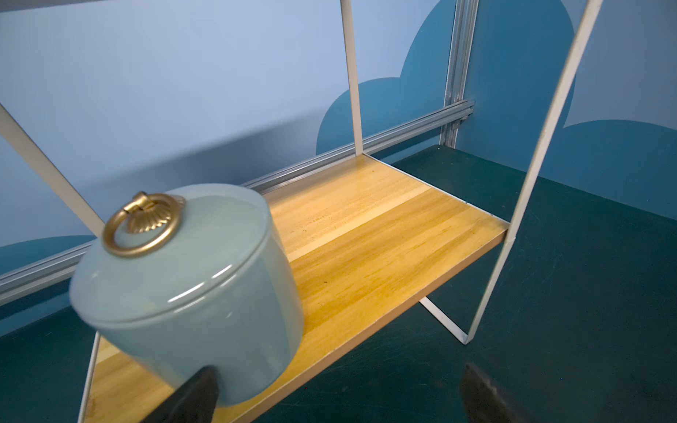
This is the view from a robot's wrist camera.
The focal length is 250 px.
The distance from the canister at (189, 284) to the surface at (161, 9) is 439 mm.
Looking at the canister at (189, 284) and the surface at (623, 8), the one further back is the surface at (623, 8).
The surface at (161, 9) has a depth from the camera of 350 mm.
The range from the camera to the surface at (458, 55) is 615 mm.
